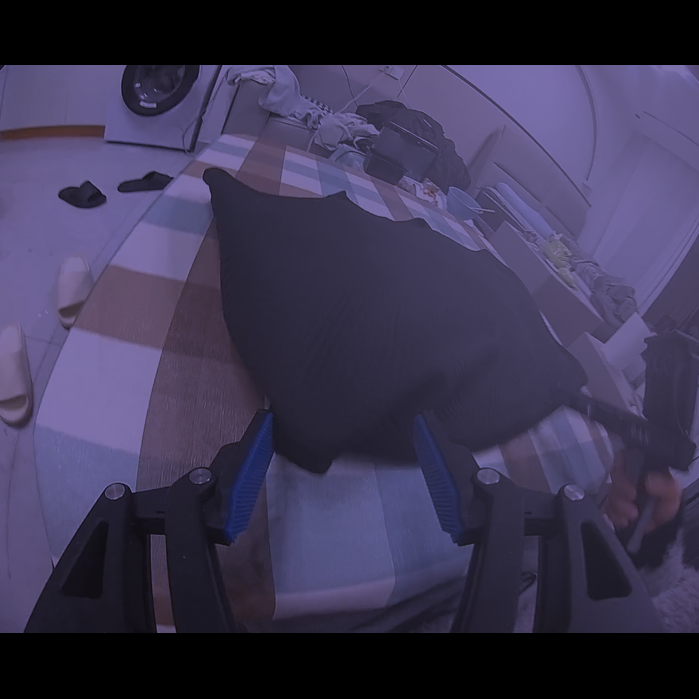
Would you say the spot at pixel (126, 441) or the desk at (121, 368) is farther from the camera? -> desk at (121, 368)
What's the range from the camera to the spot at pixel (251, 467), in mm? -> 89
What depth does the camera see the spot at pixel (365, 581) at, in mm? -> 126
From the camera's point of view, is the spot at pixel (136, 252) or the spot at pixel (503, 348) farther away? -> spot at pixel (503, 348)
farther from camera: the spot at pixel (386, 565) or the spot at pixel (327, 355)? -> spot at pixel (327, 355)
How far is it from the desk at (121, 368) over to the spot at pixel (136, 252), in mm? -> 112
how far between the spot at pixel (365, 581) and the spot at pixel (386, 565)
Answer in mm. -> 16
